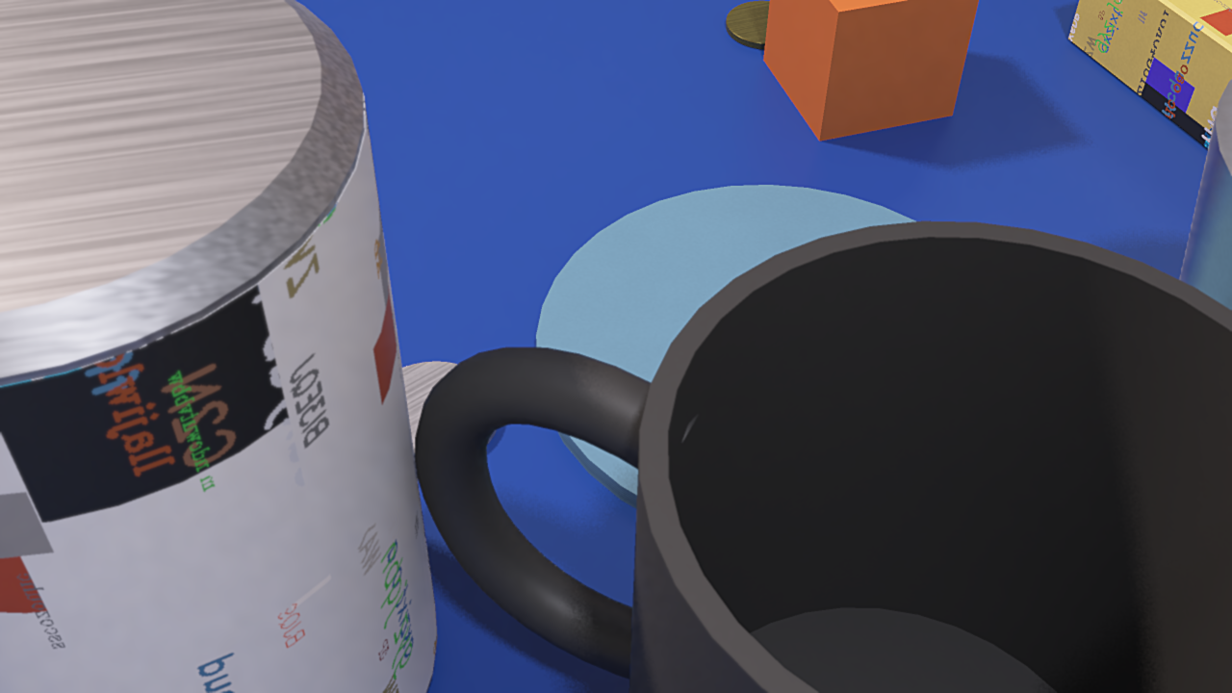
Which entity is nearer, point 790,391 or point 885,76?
point 790,391

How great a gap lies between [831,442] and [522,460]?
0.076 metres

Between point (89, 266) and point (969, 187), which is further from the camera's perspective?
point (969, 187)

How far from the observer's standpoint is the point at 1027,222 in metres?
0.303

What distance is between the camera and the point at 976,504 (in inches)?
8.04

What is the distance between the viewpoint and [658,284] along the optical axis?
28.2 centimetres

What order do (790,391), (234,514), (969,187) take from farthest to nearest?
(969,187), (790,391), (234,514)

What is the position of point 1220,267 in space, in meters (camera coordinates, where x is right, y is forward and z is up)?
(0.086, 0.197, 0.011)

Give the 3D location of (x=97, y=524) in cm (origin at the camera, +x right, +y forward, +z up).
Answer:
(-5.2, 13.9, -1.8)

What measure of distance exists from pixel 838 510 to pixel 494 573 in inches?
2.06

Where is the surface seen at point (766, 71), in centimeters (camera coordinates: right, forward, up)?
(3.7, 34.2, 6.8)

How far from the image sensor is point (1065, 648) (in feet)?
0.691

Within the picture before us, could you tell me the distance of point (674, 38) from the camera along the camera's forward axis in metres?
0.352

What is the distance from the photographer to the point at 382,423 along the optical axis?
0.556ft

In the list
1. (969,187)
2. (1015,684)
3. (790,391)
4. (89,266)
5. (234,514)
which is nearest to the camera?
(89,266)

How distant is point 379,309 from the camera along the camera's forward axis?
16.2cm

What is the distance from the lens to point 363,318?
15.6cm

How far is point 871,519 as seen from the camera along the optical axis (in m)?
0.211

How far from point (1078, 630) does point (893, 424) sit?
1.76 inches

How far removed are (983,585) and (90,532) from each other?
5.32 inches

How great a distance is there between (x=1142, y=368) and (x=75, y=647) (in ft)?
0.427

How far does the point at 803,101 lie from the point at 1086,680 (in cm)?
16.2
